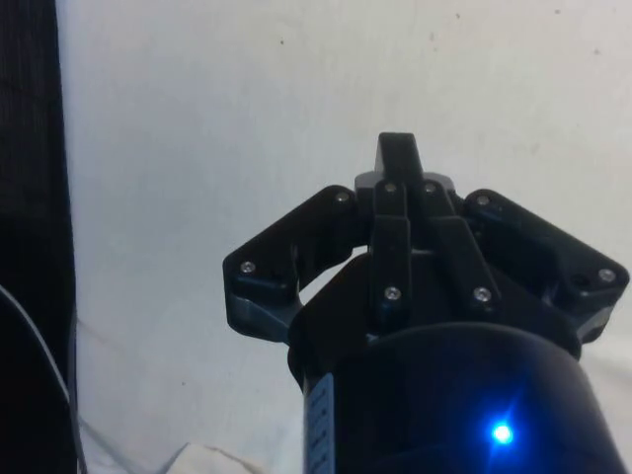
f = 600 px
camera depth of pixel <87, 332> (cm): 66.1
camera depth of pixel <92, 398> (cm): 72.2
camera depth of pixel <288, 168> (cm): 53.2
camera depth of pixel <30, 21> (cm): 120.8
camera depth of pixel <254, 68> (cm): 48.1
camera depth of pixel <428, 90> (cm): 48.4
